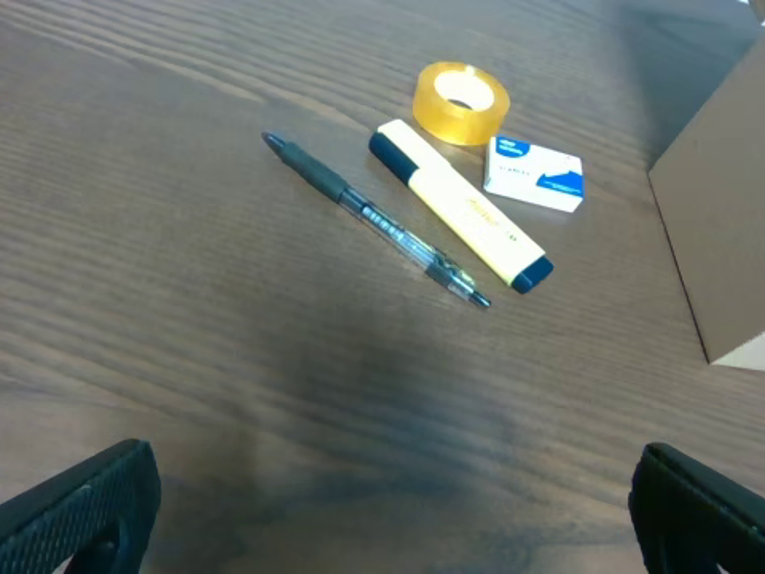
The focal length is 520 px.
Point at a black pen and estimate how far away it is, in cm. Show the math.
Position in the image: (325, 180)
Edges: (266, 132), (489, 305)
Size in pixels = √((489 − 266)² + (305 − 132)²) = 282 px
Physical size ≈ 14.4 cm
Distance from the camera = focal length × physical size ÷ size in pixels = 520 × 14.4 ÷ 282 = 26.6 cm
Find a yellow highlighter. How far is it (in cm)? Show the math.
Position in the image: (474, 217)
Edges: (380, 126), (540, 281)
Size in pixels = √((540 − 380)² + (281 − 126)²) = 223 px
Physical size ≈ 11.6 cm
Distance from the camera = focal length × physical size ÷ size in pixels = 520 × 11.6 ÷ 223 = 27.0 cm
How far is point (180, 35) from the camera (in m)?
0.30
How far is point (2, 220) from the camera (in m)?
0.22
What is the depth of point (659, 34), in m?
0.44
